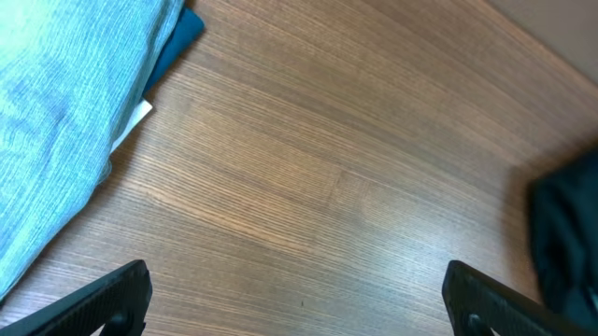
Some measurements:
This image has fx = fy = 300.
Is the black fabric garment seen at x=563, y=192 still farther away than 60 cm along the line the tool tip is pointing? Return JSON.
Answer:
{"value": false}
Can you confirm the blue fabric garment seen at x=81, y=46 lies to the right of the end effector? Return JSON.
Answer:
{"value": false}
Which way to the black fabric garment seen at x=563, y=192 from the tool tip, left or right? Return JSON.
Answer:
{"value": "right"}
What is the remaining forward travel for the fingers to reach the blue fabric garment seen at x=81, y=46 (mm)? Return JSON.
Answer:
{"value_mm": 172}
